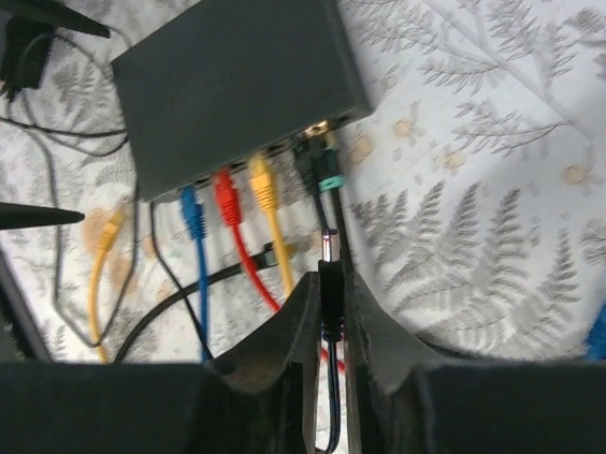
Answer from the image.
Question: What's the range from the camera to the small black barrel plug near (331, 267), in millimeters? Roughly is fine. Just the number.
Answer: 140

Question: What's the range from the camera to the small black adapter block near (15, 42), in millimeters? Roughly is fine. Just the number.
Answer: 366

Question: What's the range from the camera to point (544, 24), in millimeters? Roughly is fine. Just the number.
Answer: 212

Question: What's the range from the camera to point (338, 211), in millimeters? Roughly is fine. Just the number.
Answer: 253

